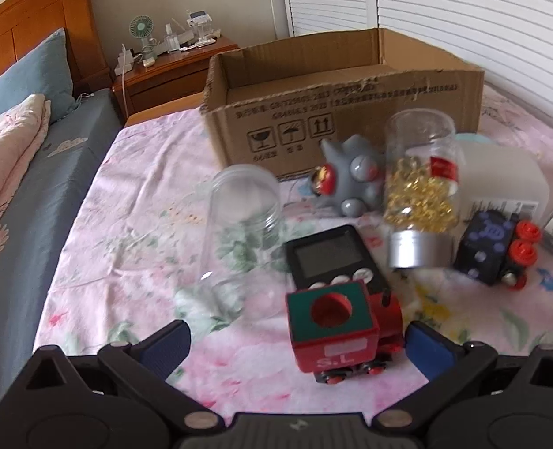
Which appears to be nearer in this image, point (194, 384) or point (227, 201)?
point (194, 384)

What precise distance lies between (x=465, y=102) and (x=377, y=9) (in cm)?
65.2

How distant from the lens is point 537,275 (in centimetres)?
16.5

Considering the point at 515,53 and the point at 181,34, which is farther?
the point at 181,34

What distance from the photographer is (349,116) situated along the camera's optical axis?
24.9cm

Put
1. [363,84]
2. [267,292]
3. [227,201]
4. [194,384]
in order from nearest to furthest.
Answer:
[194,384], [267,292], [363,84], [227,201]

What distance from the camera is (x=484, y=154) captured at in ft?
0.656

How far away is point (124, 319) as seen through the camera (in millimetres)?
204

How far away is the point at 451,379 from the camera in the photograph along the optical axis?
6.8 cm

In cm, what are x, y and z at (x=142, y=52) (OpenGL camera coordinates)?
(-55.2, 70.4, -113.1)

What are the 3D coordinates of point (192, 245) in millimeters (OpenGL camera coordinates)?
(-64, -15, -244)

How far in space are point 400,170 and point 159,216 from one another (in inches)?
7.90

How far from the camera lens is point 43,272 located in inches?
15.52

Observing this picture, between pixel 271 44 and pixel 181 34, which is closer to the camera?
pixel 271 44

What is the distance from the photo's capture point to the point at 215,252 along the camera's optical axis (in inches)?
9.24

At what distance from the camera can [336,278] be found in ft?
0.611

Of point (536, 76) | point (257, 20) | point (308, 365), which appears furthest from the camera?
point (257, 20)

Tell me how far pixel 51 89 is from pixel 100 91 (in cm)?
21.5

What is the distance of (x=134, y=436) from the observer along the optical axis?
0.162 ft

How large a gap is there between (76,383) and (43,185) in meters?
0.724

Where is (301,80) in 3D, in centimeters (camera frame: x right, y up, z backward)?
(3.3, 20.4, -43.3)

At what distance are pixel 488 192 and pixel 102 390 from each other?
231mm

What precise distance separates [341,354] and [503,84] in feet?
1.957
